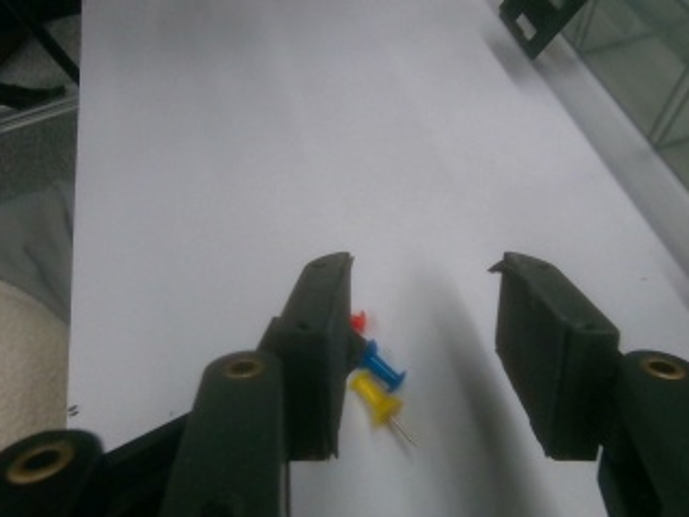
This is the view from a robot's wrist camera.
distance from the blue pushpin seen at column 382, row 367 to the yellow pushpin seen at column 380, row 401 is roughly 9 millimetres
Along the optical axis, the surface at column 16, row 35 is offset behind the surface at column 246, row 115 by 1171 millimetres.
In camera coordinates, the blue pushpin seen at column 382, row 367 has a depth of 124 millimetres.
From the viewpoint of this photo, the yellow pushpin seen at column 380, row 401 is 121 millimetres away.
From the camera, the surface at column 300, row 102 is more distant than the surface at column 175, row 431 by 113 millimetres.
